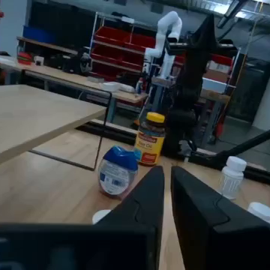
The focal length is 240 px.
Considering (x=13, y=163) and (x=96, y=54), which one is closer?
(x=13, y=163)

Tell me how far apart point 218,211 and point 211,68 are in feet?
10.618

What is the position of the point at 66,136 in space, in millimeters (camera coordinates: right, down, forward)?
(-196, 6, 708)

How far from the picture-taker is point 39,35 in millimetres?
5007

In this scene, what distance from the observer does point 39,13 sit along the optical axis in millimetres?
5030

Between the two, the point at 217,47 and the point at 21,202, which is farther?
the point at 217,47

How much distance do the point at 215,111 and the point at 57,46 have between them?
11.963 feet

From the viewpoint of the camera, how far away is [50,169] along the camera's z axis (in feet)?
1.677

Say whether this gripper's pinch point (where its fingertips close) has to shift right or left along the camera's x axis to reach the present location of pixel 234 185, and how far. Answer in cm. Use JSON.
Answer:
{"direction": "right", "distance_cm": 22.0}

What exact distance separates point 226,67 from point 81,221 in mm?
3074

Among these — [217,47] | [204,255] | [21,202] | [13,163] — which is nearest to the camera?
[204,255]

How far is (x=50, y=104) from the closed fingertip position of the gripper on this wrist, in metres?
0.360

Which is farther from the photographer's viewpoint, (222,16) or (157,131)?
(222,16)

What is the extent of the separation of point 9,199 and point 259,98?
18.233 ft

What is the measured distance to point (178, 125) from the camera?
736mm

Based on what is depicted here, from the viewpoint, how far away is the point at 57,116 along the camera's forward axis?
0.363m

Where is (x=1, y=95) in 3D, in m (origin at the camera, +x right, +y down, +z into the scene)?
(-0.220, -0.066, 0.410)

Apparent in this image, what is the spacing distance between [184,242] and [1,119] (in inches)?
11.20

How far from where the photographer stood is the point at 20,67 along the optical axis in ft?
8.121

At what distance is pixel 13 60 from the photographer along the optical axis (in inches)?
110.80

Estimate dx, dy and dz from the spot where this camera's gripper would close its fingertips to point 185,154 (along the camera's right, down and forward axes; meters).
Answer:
(0.138, 0.039, 0.630)

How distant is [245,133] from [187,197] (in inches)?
209.95

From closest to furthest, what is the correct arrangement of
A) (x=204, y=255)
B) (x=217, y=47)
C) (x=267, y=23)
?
(x=204, y=255) → (x=217, y=47) → (x=267, y=23)

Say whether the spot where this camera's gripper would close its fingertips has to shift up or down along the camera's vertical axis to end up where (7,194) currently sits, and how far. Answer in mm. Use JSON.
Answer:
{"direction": "down", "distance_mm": 76}

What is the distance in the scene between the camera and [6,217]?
351 millimetres

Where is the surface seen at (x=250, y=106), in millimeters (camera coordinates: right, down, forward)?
(2503, -607, 5105)

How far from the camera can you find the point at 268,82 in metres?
4.981
